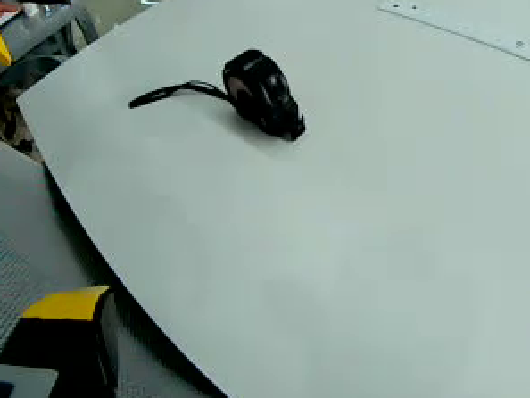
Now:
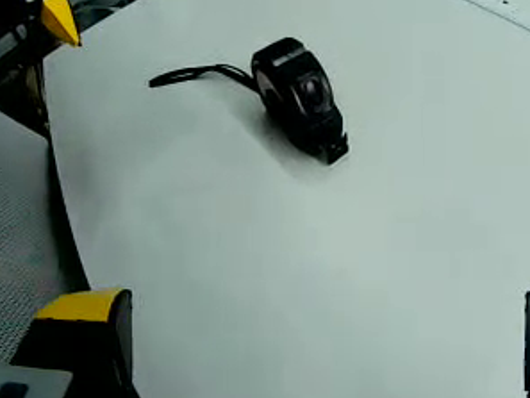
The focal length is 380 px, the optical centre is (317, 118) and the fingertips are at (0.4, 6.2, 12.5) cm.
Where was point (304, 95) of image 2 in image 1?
[270, 88]
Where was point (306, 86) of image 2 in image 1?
[270, 81]
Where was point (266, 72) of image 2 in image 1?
[238, 76]
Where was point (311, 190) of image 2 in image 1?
[283, 162]
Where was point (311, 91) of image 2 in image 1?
[274, 85]
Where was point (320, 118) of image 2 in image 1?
[282, 106]
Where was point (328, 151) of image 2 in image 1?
[291, 131]
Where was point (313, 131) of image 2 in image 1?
[276, 118]
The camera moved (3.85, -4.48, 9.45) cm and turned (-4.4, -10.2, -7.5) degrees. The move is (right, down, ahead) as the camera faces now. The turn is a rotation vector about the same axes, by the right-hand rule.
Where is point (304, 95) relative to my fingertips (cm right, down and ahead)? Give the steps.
Match in image 1: (270, 88)
Lens distortion: small
With the camera's turn undone = (270, 88) rotated by (4.4, 10.2, 7.5) degrees = (344, 57)
Disparity in x = 344 - 304 = 40 px
Pixels from centre = 344 - 317 = 27 px
Depth = (focal length * move right - pixels from centre * move ahead) / disparity = (380 * 3.85 - 27 * 9.45) / 40 = (1463 - 255.15) / 40 = 1207.85 / 40 = 30.2 cm
Right of the camera = (x - centre x) * depth / focal length = (304 - 317) * 30.2 / 380 = -1.0 cm
Down from the camera = (y - centre y) * depth / focal length = (95 - 118) * 30.2 / 380 = -1.8 cm
From the fingertips = (right, down, depth) - fingertips = (-1.0, -1.8, 30.2) - (0.4, 6.2, 12.5) = (-1.4, -8.0, 17.7) cm
Between the fingers? no
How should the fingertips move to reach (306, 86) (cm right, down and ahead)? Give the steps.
Match in image 1: (270, 81)
Lens distortion: small
With the camera's turn undone = (270, 81) rotated by (4.4, 10.2, 7.5) degrees = (345, 50)
Disparity in x = 345 - 306 = 39 px
Pixels from centre = 345 - 317 = 28 px
Depth = (focal length * move right - pixels from centre * move ahead) / disparity = (380 * 3.85 - 28 * 9.45) / 39 = (1463 - 264.6) / 39 = 1198.4 / 39 = 30.7 cm
Right of the camera = (x - centre x) * depth / focal length = (306 - 317) * 30.7 / 380 = -0.9 cm
Down from the camera = (y - centre y) * depth / focal length = (86 - 118) * 30.7 / 380 = -2.6 cm
From the fingertips = (right, down, depth) - fingertips = (-0.9, -2.6, 30.7) - (0.4, 6.2, 12.5) = (-1.3, -8.8, 18.2) cm
Between the fingers? no
